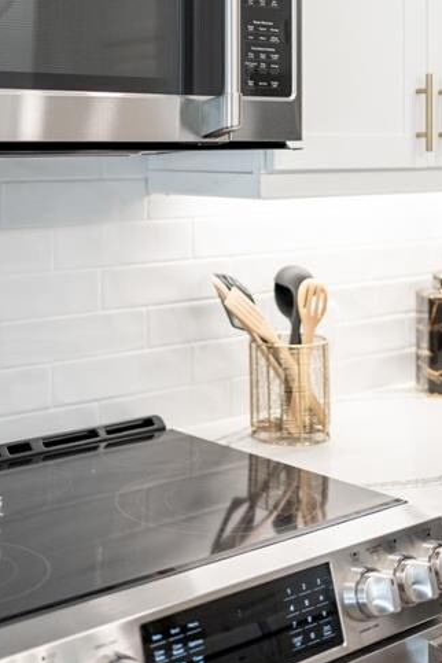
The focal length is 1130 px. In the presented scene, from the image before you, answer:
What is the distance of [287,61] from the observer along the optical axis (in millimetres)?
1597

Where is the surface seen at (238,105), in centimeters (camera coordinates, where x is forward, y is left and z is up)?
(150, -2, 30)

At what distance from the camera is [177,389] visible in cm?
203

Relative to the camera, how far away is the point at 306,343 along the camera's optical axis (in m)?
1.95

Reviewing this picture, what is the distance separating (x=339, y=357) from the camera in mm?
2296

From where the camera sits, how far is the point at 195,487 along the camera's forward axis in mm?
1620

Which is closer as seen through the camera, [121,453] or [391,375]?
[121,453]

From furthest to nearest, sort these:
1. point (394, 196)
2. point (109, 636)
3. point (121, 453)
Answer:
point (394, 196) > point (121, 453) > point (109, 636)

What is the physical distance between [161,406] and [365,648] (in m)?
0.70

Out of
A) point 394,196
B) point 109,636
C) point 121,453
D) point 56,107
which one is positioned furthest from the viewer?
point 394,196

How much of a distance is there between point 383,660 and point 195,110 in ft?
2.45

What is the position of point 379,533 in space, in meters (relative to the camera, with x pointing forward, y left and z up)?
(1.45, -0.20, -0.25)

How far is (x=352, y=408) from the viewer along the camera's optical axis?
2.21 meters

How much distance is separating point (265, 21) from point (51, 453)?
0.74m

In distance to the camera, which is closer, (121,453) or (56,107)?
(56,107)

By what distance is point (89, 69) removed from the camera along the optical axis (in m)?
1.42

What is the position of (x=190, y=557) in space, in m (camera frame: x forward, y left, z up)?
(1.33, 0.04, -0.26)

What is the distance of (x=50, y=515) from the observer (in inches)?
59.7

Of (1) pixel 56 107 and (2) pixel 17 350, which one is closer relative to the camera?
(1) pixel 56 107

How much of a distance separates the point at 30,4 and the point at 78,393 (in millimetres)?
743

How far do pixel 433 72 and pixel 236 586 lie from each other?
104cm

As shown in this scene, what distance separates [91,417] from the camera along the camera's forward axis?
1922mm

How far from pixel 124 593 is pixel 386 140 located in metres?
0.94
